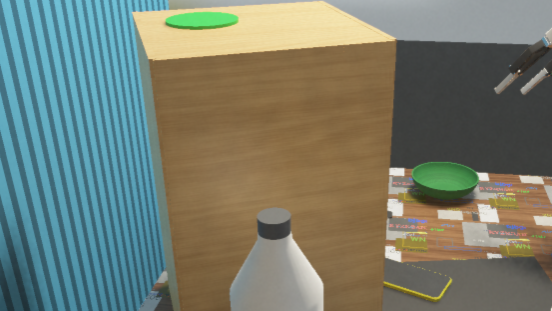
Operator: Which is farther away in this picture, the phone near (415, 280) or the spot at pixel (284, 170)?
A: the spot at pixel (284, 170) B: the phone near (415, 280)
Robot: B: the phone near (415, 280)
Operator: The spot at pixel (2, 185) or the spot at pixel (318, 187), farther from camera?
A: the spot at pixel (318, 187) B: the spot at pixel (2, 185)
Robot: B: the spot at pixel (2, 185)
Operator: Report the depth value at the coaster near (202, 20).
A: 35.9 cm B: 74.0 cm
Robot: B: 74.0 cm
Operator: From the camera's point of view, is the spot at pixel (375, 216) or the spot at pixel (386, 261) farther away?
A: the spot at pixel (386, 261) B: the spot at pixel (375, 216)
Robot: A: the spot at pixel (386, 261)
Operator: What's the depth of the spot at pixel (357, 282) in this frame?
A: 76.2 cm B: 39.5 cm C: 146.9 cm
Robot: A: 76.2 cm
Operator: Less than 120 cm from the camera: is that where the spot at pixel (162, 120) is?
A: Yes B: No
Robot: A: Yes
